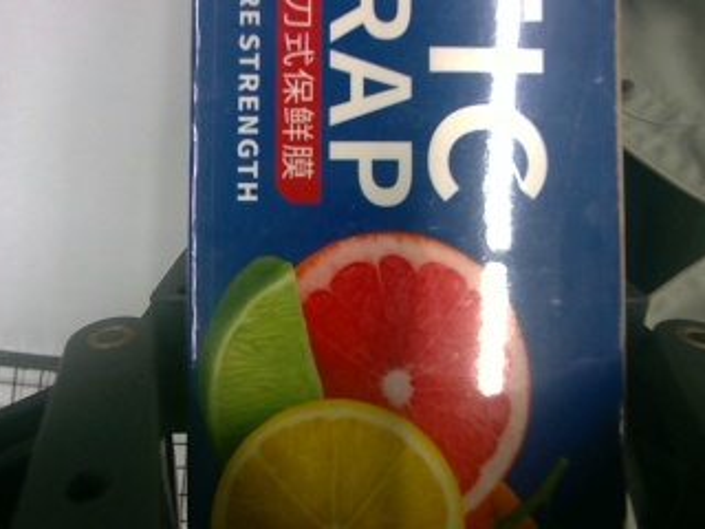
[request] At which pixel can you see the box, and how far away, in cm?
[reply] (406, 274), 5.4 cm
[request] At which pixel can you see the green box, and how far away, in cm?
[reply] No green box in view.
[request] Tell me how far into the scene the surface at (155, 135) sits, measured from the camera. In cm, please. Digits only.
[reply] 25.6
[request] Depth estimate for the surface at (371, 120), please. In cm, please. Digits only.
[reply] 5.3
